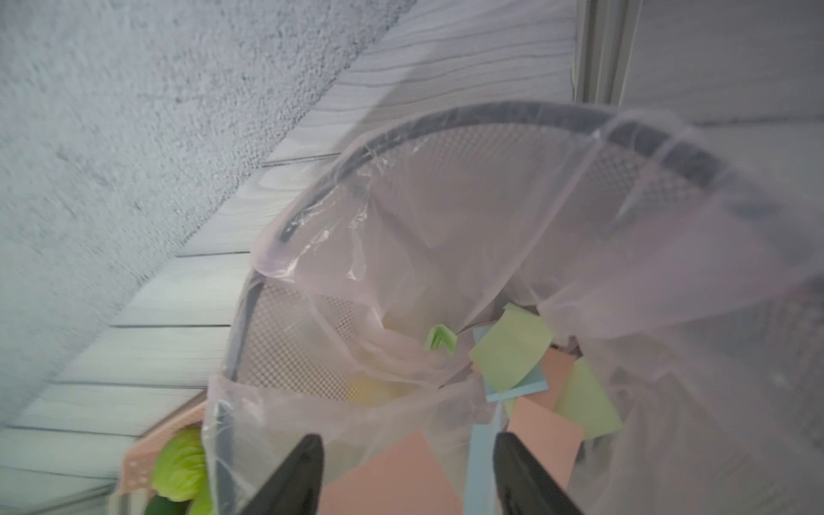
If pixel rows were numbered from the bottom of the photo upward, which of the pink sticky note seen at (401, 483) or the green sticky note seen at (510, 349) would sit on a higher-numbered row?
The green sticky note.

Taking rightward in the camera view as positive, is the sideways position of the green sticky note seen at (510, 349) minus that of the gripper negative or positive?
Positive.

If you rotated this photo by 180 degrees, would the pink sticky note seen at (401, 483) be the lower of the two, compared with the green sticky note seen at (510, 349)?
No.

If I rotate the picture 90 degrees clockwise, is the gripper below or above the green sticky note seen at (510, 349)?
Above.

